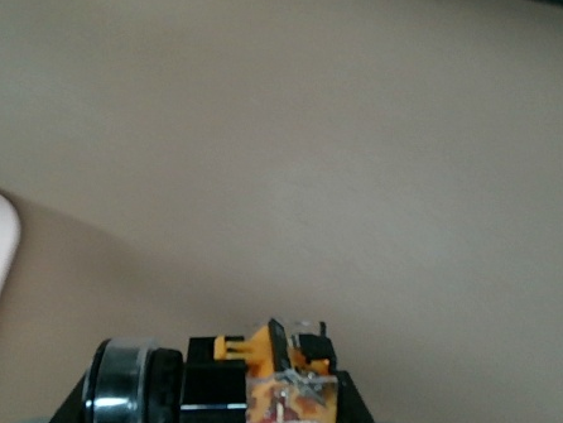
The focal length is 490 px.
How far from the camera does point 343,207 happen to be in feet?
1.56

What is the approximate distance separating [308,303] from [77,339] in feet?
0.79

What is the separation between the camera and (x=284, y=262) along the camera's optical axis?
1.566 feet

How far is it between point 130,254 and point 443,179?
31.7cm

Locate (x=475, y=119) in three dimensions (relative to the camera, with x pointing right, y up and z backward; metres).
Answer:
(0.182, 0.087, -0.469)

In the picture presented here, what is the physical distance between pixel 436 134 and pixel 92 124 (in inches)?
13.86

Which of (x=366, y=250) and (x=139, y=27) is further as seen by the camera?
(x=139, y=27)

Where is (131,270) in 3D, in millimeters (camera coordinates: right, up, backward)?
(-153, -61, -493)

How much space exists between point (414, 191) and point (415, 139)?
1.96 inches

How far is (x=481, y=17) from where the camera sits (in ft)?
1.56

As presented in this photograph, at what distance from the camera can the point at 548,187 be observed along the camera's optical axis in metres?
0.46

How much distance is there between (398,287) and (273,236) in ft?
0.42

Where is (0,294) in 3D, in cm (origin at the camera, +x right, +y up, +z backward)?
(-30.1, -8.9, -50.5)

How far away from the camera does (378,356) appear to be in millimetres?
459

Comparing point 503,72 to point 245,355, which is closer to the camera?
point 245,355

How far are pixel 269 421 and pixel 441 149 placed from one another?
0.40 meters

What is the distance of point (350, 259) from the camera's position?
18.53 inches

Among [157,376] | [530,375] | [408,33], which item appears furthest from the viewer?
[408,33]

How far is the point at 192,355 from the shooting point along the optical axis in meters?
0.13

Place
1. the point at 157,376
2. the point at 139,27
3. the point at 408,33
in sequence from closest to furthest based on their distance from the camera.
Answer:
1. the point at 157,376
2. the point at 408,33
3. the point at 139,27

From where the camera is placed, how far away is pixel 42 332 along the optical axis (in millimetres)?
496

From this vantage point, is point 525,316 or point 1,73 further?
point 1,73

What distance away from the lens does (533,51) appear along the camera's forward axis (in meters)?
0.47
